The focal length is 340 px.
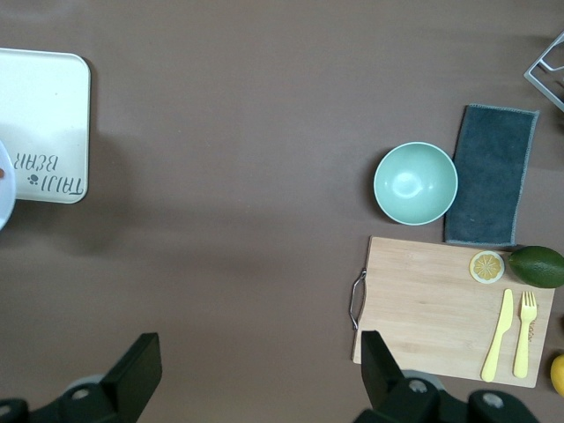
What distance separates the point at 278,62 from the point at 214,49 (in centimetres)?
11.4

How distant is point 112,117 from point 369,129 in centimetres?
45.8

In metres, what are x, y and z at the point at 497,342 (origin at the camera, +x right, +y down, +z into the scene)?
(0.381, 0.231, 0.602)

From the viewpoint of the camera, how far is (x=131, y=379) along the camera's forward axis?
0.120m

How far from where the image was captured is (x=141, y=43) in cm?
59.4

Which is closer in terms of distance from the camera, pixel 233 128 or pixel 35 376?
pixel 233 128

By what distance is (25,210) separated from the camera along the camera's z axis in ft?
2.081

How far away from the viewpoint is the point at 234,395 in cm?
64.8

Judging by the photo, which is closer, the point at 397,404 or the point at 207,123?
the point at 397,404

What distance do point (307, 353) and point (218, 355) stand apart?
170mm

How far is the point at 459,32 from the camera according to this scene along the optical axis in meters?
0.567

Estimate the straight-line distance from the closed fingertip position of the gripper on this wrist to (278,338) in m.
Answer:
0.501

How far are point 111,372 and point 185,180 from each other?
0.524 meters

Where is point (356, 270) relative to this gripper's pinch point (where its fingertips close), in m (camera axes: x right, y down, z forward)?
(0.141, 0.043, 0.451)

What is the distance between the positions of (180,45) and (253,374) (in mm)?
614

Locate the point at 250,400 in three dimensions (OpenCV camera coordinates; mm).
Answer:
(-64, 359, 647)

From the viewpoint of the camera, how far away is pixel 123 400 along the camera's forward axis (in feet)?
0.376

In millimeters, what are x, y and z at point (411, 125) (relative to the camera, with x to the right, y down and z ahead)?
(221, -151, 586)

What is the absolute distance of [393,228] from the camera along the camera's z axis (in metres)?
0.605

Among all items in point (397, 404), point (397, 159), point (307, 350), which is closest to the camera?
point (397, 404)

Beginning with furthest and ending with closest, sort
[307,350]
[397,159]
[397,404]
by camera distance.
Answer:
[307,350] > [397,159] > [397,404]

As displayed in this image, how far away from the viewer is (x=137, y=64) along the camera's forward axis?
1.963 ft

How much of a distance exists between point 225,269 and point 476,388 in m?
0.507

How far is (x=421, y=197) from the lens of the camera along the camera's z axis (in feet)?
1.912

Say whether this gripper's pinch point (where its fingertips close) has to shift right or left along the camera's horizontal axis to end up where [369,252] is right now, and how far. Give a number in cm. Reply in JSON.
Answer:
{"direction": "right", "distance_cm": 16.2}

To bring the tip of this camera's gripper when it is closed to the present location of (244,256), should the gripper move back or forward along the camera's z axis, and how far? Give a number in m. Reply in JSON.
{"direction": "forward", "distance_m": 0.458}
